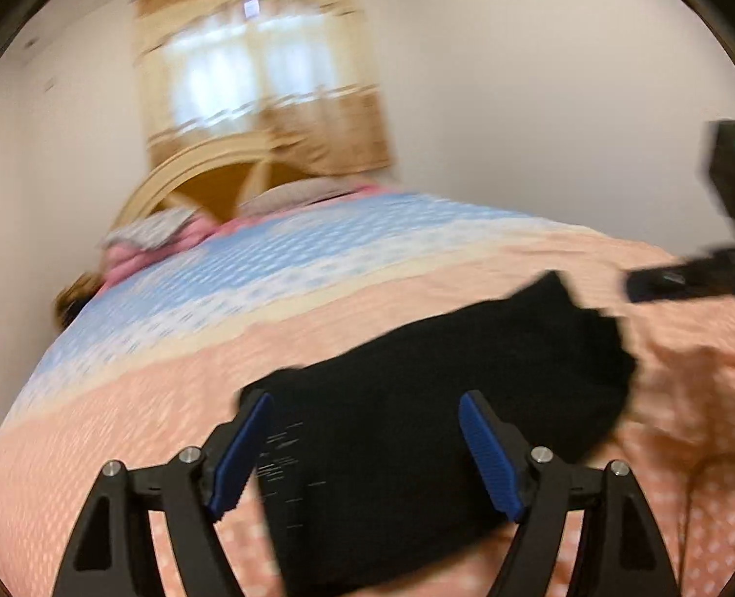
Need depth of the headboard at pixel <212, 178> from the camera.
Roughly 149.6 centimetres.
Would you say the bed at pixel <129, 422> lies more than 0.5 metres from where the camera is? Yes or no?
No.
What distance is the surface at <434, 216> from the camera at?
Roughly 81.1 centimetres.
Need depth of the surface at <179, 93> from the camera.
Roughly 122.9 centimetres.
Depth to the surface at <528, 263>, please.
Roughly 44.9 centimetres.
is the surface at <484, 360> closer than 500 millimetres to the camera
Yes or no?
Yes.
